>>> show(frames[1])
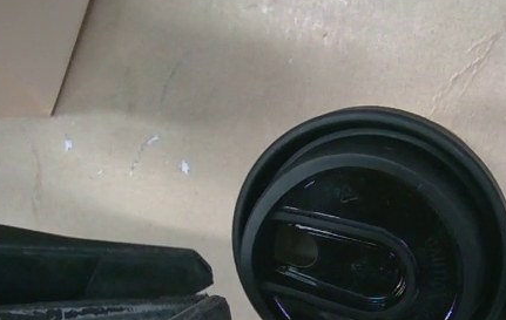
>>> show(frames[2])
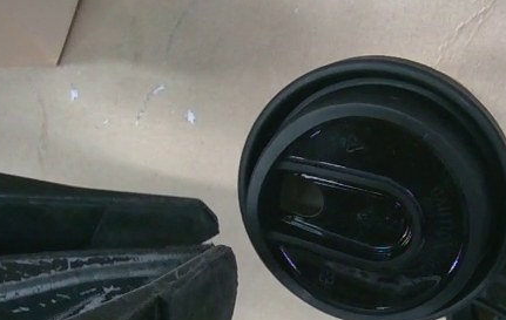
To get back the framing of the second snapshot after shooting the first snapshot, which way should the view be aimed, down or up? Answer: Down.
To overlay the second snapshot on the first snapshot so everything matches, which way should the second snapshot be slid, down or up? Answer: Down.
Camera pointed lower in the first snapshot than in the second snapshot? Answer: No.
